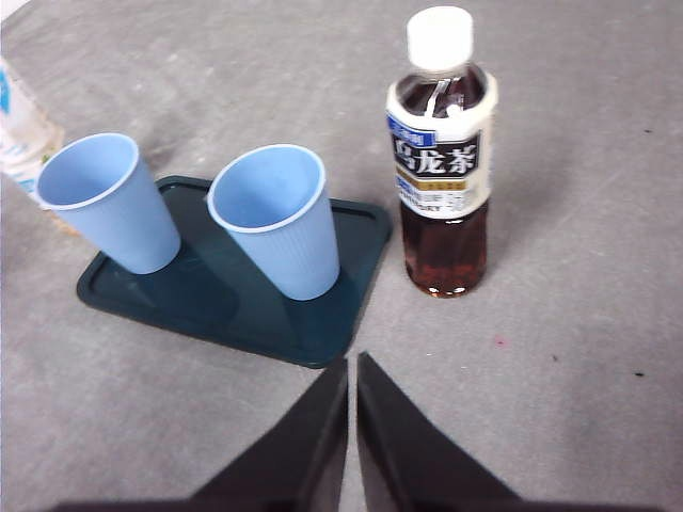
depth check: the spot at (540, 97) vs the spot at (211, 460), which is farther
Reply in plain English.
As for the spot at (540, 97) and the spot at (211, 460), the farther away is the spot at (540, 97).
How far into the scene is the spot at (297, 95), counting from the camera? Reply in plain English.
The distance from the camera to the spot at (297, 95) comes out to 56.0 cm.
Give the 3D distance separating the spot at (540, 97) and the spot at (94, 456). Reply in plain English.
The vector from the spot at (540, 97) to the spot at (94, 456) has a length of 50.4 cm.
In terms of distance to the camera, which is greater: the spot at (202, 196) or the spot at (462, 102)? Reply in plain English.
Given the spot at (202, 196) and the spot at (462, 102), the farther one from the lens is the spot at (202, 196).
